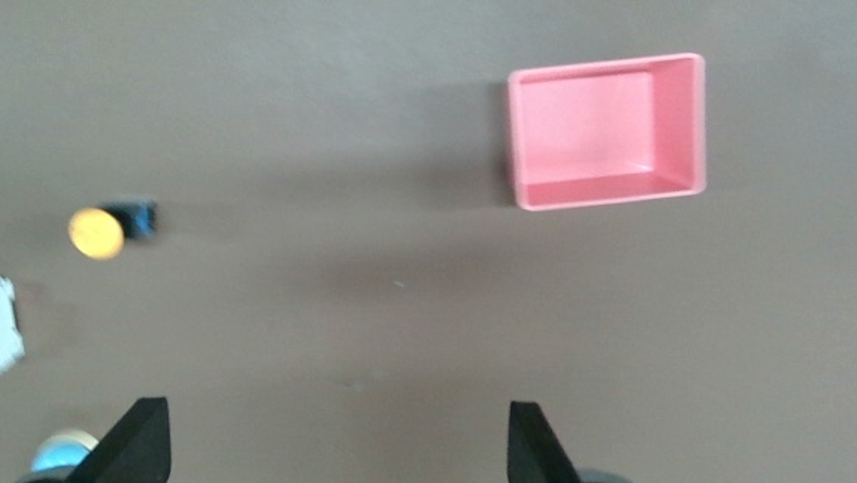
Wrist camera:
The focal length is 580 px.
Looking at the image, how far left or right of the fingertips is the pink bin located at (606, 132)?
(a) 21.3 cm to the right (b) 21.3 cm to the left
(a)
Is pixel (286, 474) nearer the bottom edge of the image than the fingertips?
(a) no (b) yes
(b)
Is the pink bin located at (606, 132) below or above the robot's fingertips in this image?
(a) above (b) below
(a)
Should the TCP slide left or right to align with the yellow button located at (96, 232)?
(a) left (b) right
(a)
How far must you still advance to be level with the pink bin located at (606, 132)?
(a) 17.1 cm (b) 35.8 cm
(b)
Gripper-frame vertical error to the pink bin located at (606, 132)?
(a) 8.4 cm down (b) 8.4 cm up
(b)
